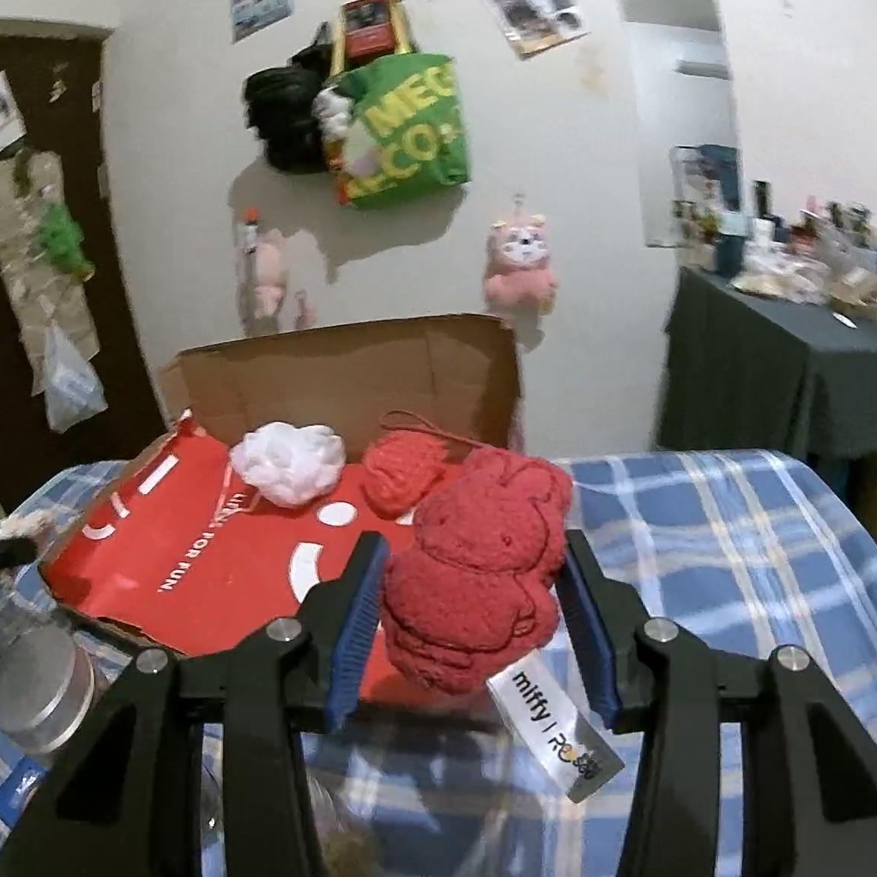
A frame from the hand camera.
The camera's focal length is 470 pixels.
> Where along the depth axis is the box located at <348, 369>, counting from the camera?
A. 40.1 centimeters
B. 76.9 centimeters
A. 40.1 centimeters
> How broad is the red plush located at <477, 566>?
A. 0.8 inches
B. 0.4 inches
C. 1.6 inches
C. 1.6 inches
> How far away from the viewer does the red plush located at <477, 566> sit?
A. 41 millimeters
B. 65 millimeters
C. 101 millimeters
C. 101 millimeters
